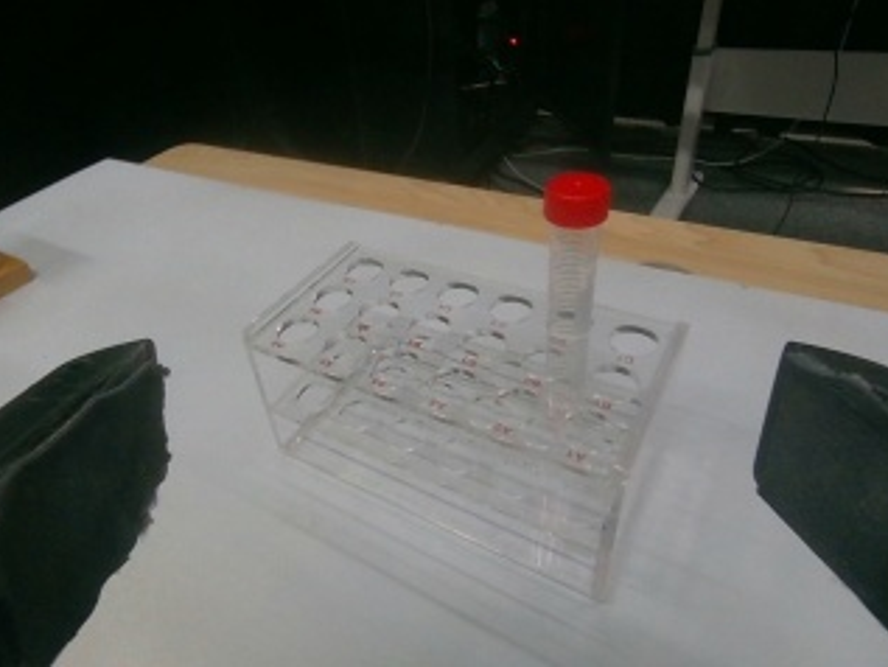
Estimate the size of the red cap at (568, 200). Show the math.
Physical size ≈ 2.0 cm
Endpoints: (544, 200), (609, 200)
Size in the image = 609 - 544 = 65 px
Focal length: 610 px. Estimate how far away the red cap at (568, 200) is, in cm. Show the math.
Distance = focal length * physical size / size in the image = 610 * 2.0 / 65 = 18.8 cm
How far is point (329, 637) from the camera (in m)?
0.219
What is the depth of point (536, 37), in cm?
196.7
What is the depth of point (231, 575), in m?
0.243
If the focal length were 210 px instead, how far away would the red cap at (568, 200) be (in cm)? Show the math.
Distance = focal length * physical size / size in the image = 210 * 2.0 / 65 = 6.5 cm
